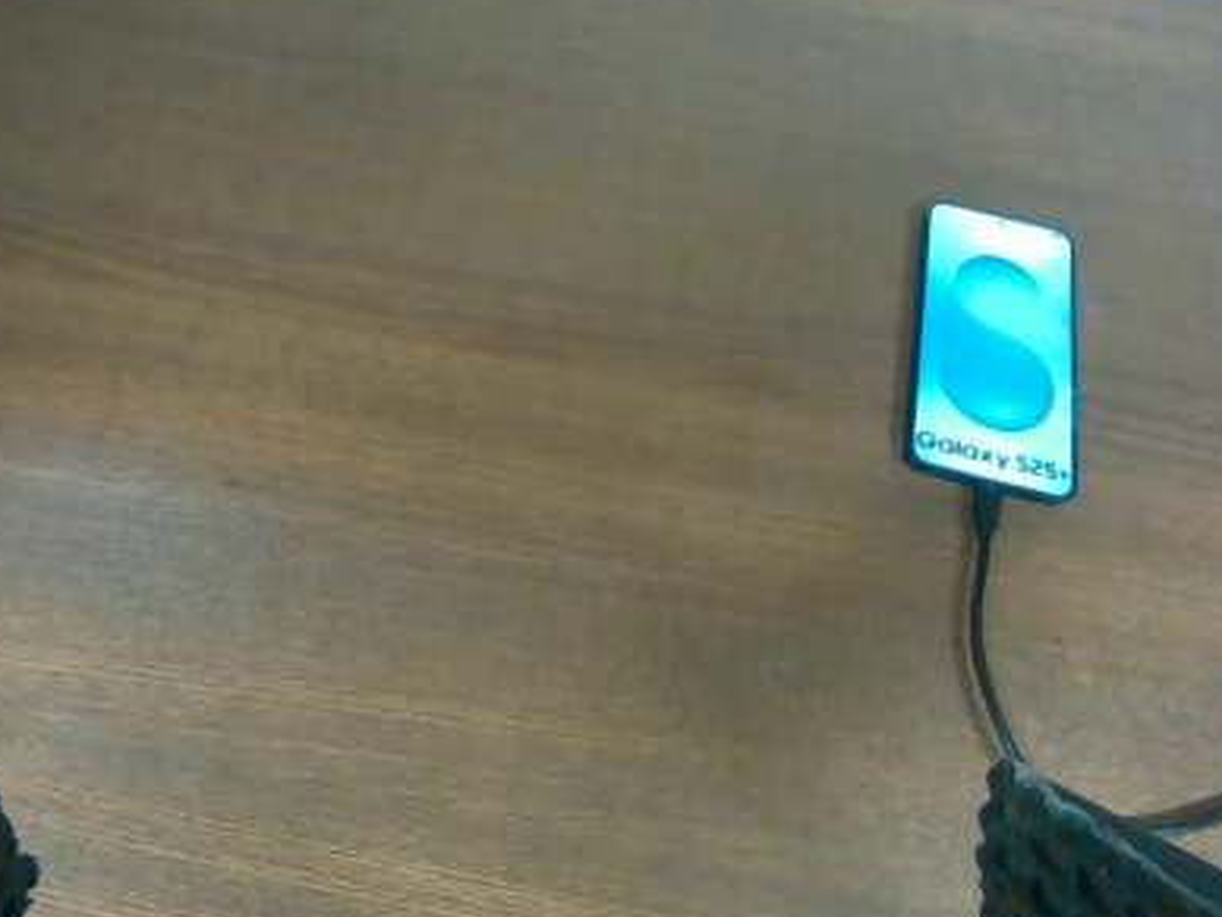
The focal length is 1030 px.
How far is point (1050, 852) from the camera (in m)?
0.084
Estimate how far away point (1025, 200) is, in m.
0.534
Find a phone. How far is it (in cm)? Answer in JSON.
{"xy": [993, 430], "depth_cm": 45.9}
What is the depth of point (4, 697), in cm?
37.2
